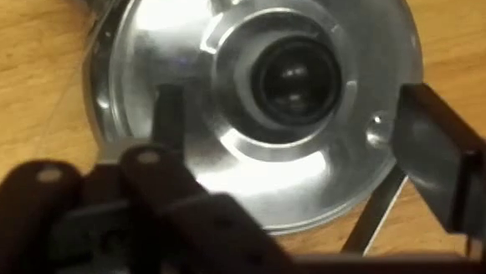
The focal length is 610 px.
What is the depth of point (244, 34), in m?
0.17
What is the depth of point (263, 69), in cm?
17.1
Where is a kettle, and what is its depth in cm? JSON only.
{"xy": [252, 12], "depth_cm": 17.7}
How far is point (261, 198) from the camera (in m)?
0.18
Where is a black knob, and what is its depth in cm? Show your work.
Location: (297, 84)
Edge pixels: (288, 37), (304, 125)
Apparent size = √((304 - 288)² + (125 - 37)²) = 89 px
True size ≈ 2.5 cm
Depth = focal length × true size / apparent size = 610 × 2.5 / 89 = 17.1 cm
